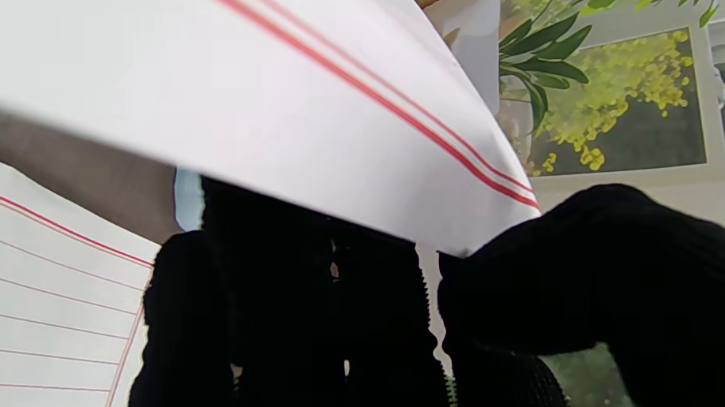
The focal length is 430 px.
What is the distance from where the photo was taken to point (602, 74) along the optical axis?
1.679 feet

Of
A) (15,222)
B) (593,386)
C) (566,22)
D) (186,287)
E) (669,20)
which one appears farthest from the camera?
(566,22)

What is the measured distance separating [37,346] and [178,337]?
0.682 feet

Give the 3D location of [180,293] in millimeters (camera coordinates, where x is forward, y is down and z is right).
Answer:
(94, 20, -39)

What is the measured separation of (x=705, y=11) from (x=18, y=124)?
0.634m

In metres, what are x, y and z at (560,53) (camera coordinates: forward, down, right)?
(0.552, -0.192, 0.253)

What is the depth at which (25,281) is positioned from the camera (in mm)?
228

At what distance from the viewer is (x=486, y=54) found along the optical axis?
59.3cm

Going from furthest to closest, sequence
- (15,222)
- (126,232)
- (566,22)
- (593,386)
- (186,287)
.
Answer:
(566,22) → (593,386) → (126,232) → (15,222) → (186,287)

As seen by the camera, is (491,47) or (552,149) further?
(491,47)

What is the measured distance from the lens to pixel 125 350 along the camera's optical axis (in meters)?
0.287

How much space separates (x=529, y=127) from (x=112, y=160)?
0.446m

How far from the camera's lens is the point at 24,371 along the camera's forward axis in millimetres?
230

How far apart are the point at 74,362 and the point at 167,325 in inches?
8.64

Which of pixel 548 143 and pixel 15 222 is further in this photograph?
pixel 548 143

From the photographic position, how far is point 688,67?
0.461 m

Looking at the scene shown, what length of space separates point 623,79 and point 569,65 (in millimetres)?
69

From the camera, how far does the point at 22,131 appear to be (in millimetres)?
234

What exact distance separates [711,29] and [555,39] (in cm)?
16.5

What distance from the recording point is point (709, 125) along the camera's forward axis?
429 mm

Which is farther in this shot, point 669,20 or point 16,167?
point 669,20

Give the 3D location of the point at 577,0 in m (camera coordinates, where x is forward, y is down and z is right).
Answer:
(0.567, -0.267, 0.282)

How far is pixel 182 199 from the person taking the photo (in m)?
0.335
